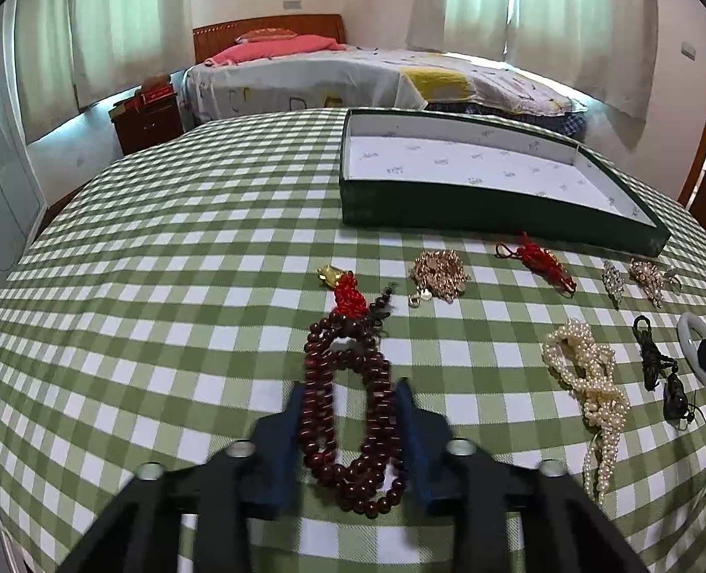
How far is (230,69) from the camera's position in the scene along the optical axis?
1.14m

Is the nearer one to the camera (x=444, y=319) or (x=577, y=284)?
(x=444, y=319)

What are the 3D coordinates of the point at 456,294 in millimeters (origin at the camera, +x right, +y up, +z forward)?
(58, -4, 168)

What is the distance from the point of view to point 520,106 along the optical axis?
826 millimetres

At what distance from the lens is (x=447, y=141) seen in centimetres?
35.2

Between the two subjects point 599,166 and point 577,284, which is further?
point 599,166

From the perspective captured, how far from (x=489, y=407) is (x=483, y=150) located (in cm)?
33.1

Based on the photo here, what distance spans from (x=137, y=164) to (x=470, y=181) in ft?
1.52

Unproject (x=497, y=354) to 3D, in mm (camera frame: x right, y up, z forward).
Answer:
(72, -33, 140)

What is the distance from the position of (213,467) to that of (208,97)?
1.90 metres

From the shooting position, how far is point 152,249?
0.20 m

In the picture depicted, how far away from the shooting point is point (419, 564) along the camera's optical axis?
7.5cm

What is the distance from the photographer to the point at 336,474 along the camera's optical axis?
9.6 centimetres

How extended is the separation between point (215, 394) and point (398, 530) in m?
0.10

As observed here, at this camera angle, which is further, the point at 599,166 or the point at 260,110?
the point at 260,110

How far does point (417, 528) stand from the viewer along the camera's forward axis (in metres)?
0.09

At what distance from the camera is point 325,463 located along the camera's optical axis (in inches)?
3.90

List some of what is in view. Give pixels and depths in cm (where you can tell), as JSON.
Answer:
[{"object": "empty tray", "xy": [500, 212], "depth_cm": 19.7}, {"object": "white bangle", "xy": [690, 324]}, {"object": "dark red bead string", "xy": [348, 405]}]
